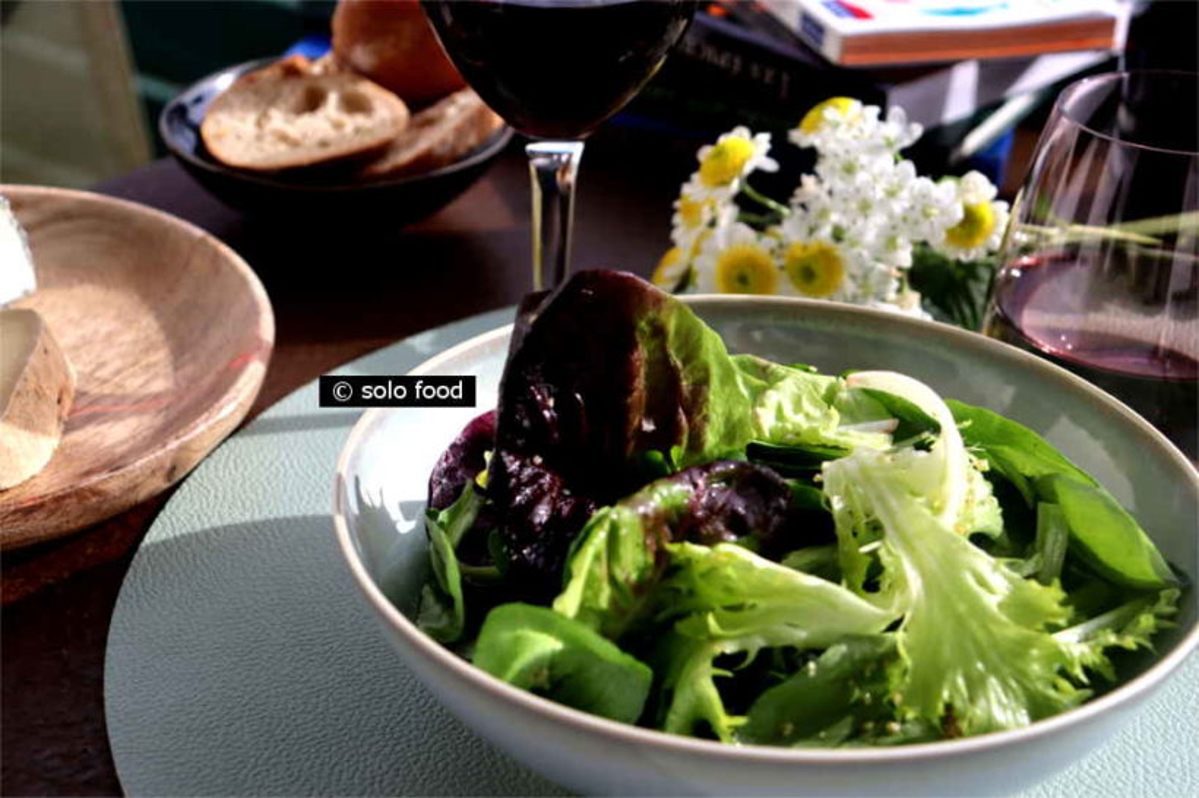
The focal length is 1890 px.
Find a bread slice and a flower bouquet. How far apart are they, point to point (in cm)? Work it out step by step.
Bread slice: at (300, 117), depth ~ 81.9 cm
Flower bouquet: at (838, 222), depth ~ 71.9 cm
Gap across the image ~ 22.8 cm
Depth gap = 81.9 - 71.9 = 10.0 cm
Total distance = sqrt(gap across the image**2 + depth gap**2) = sqrt(22.8**2 + 10.0**2) = 24.9 cm
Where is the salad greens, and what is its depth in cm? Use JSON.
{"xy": [769, 541], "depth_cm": 52.3}
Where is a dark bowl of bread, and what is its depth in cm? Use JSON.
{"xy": [328, 142], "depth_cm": 78.9}
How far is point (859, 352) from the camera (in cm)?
60.8
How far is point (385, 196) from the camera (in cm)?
75.8
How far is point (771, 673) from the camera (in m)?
0.509
